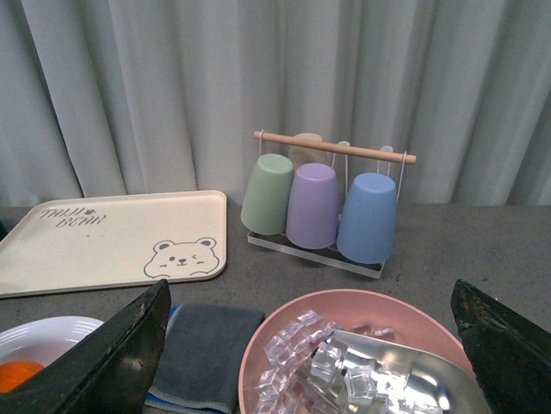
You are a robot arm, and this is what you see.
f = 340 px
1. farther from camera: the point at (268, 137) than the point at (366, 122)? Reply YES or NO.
NO.
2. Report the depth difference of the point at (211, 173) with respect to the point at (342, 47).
133 mm.
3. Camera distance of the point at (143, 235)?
611 mm.
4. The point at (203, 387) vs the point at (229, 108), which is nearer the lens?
The point at (203, 387).
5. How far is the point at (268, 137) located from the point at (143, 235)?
283 mm.
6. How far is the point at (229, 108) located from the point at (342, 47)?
218 mm.
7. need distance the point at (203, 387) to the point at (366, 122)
543 mm.
